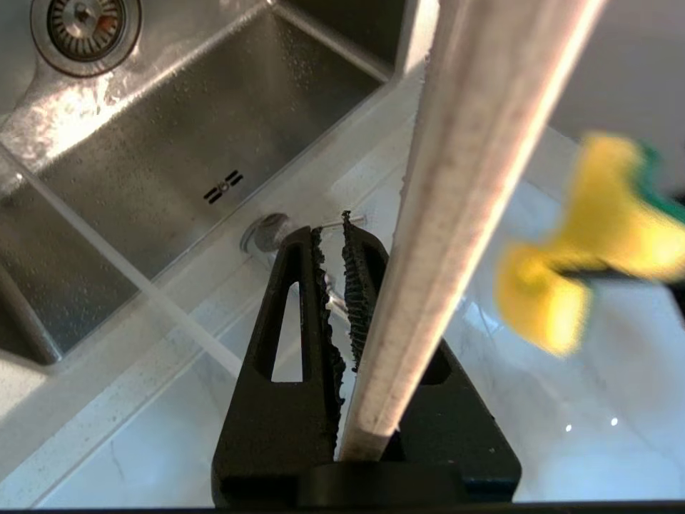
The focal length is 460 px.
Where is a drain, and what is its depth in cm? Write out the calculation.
Pixel: (85, 29)
Edges: (34, 38), (136, 38)
Apparent size = 136 - 34 = 102 px
Actual size ≈ 10.6 cm
Depth = focal length × actual size / apparent size = 460 × 10.6 / 102 = 47.8 cm
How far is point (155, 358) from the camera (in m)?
0.532
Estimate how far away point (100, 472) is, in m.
0.495
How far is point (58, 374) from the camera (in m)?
0.437
